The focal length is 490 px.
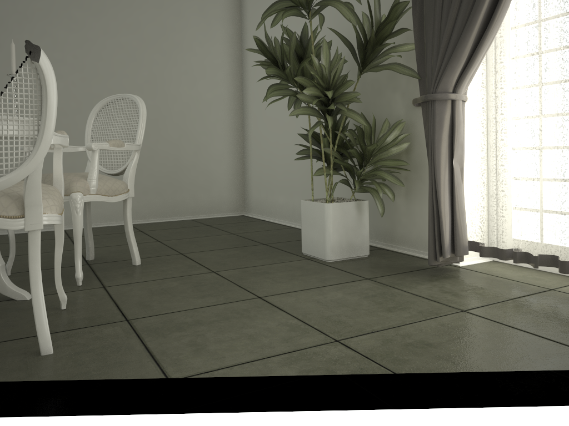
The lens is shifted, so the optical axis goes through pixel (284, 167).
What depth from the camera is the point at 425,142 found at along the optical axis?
2.79m

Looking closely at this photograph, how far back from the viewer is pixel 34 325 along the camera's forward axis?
1905mm

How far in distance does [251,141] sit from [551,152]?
335cm

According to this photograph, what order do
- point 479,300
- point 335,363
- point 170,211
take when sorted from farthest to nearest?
point 170,211
point 479,300
point 335,363

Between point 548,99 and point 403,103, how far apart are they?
1022 mm

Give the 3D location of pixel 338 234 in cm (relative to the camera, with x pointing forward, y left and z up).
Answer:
(296, -32, -41)

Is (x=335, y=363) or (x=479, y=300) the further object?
(x=479, y=300)

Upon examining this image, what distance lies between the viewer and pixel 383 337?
5.62ft

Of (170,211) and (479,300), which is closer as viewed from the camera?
(479,300)

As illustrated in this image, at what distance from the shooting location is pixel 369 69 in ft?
9.51

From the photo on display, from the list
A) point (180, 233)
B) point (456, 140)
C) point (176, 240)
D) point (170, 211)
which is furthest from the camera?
point (170, 211)

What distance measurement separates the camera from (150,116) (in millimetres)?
4923

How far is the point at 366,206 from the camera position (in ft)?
10.0

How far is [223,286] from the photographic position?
243 cm

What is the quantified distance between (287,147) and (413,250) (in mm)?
1783

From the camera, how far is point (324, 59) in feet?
9.07

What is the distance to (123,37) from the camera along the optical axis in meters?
4.79

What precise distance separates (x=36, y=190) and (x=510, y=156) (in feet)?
6.94

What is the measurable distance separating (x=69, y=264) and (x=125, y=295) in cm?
93

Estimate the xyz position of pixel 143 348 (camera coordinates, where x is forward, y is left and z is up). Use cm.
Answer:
(166, 48, -61)

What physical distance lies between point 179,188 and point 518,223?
3.49 m

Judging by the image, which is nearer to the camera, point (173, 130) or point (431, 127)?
point (431, 127)

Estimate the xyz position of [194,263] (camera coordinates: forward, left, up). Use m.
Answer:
(2.98, 0.55, -0.59)
